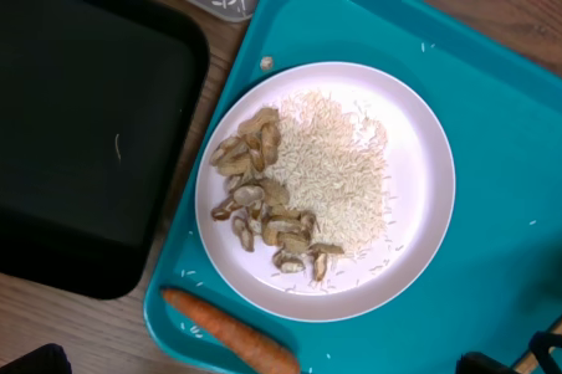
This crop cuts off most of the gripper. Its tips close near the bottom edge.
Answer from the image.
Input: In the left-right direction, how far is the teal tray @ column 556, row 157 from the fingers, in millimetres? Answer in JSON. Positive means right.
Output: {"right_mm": 232}
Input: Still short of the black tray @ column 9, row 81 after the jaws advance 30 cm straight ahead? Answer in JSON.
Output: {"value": false}
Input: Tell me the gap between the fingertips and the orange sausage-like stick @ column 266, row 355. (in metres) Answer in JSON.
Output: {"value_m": 0.223}
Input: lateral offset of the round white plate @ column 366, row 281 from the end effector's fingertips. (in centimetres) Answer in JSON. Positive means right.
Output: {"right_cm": 8.2}
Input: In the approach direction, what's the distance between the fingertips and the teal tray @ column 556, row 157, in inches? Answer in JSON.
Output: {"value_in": 9.4}
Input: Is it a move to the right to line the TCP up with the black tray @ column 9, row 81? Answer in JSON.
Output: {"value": false}
